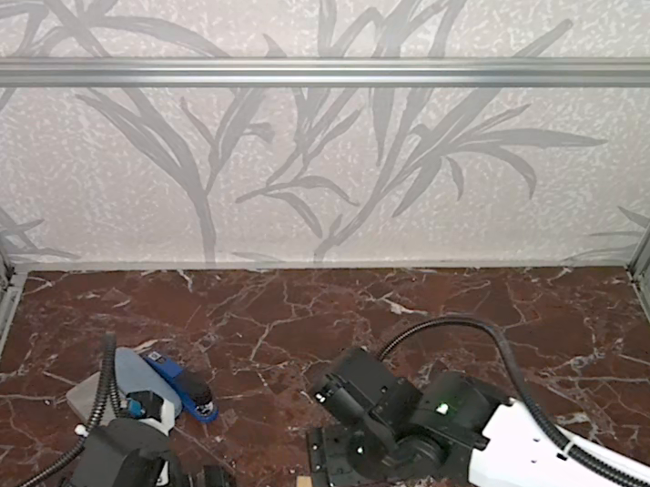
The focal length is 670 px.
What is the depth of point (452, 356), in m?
1.12
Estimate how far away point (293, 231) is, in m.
1.23
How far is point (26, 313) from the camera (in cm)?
117.7
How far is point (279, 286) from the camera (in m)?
1.22
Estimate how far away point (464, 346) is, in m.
1.13
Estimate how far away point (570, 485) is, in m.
0.49
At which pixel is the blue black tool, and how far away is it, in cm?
(195, 396), 101.2 cm
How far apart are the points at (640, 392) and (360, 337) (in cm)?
45.4
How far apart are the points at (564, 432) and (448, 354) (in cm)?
61.4
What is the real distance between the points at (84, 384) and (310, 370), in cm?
35.9
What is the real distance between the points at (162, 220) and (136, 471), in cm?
73.7
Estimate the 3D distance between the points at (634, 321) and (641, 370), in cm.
10.7
